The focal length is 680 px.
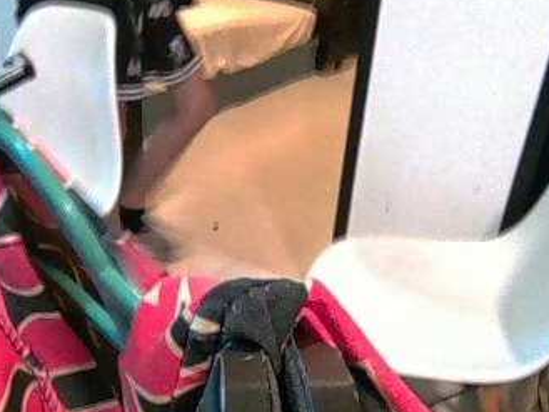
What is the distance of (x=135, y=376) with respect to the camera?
106mm

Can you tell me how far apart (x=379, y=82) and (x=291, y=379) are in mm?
1282

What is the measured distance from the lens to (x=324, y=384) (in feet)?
0.27

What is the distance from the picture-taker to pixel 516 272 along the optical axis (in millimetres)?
1118

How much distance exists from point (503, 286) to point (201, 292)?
42.97 inches

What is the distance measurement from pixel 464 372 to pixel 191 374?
34.33 inches

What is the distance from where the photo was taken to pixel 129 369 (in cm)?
10.8

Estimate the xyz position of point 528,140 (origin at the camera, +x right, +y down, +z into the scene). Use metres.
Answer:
(0.431, -0.110, 1.212)

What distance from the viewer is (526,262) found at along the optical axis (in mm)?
1110

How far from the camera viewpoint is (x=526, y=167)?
1225mm

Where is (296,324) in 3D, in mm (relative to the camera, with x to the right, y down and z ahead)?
(3, 17, 98)

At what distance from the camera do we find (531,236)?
112.3cm

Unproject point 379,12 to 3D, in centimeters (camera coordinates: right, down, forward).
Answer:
(18.7, -35.4, 129.0)

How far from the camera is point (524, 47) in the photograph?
1173 mm

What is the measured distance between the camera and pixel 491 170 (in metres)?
1.26

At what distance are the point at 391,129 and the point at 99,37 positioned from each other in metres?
0.57
